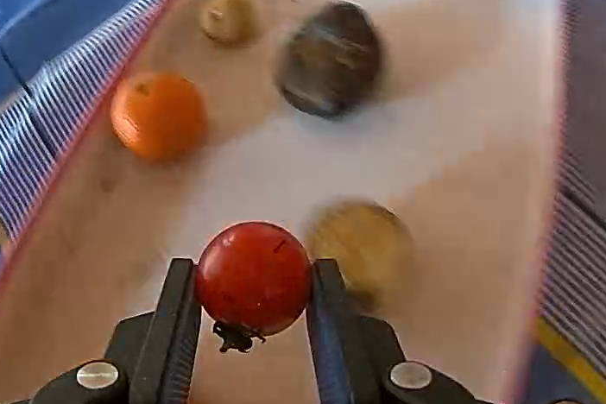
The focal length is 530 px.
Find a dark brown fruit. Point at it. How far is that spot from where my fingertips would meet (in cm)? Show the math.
Where the fingertips would meet: pixel (257, 278), depth ≈ 12.9 cm
Dark brown fruit: pixel (331, 59), depth ≈ 20.8 cm
Forward = object depth - fingertip depth = 20.8 - 12.9 = 7.9 cm
Right of the fingertips ≈ 3.0 cm
Down from the fingertips ≈ -6.6 cm
Total distance = √(forward² + right² + down²) = √(7.9² + 3.0² + (-6.6)²) = 10.7 cm
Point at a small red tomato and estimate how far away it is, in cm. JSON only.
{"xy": [254, 287], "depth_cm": 10.6}
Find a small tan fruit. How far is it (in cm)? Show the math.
Pixel: (225, 16)
Opposite edges: (198, 23), (256, 17)
Apparent size = √((256 - 198)² + (23 - 17)²) = 58 px
Real size ≈ 2.9 cm
Depth = focal length × real size / apparent size = 530 × 2.9 / 58 = 26.5 cm
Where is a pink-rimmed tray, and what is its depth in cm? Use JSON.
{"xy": [436, 152], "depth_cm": 20.2}
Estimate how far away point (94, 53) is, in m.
0.280
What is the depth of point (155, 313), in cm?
9.5
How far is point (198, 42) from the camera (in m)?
0.276
